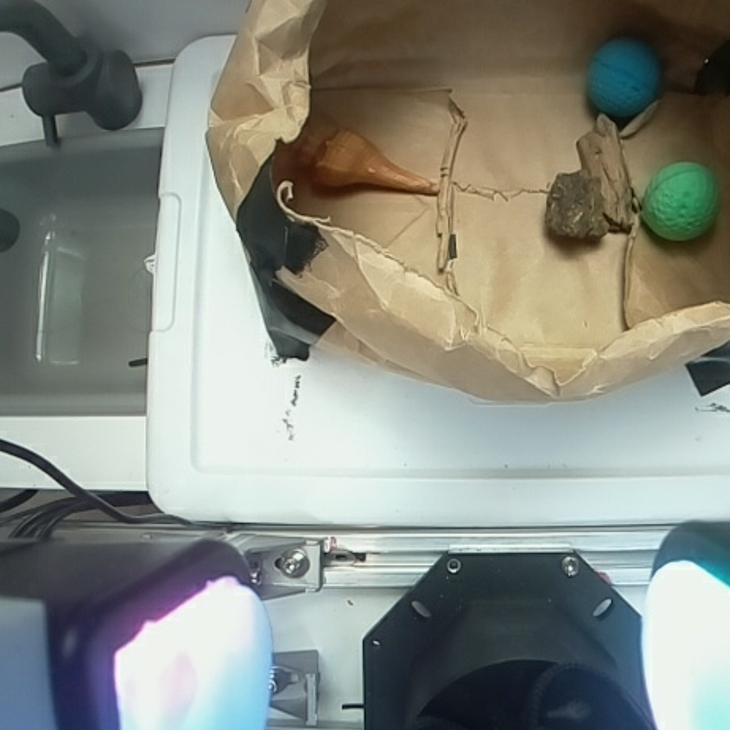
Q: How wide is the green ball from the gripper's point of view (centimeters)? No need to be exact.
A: 4 centimetres.
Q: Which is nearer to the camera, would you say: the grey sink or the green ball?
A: The green ball.
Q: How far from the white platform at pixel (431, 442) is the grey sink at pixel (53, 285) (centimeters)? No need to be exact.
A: 28 centimetres.
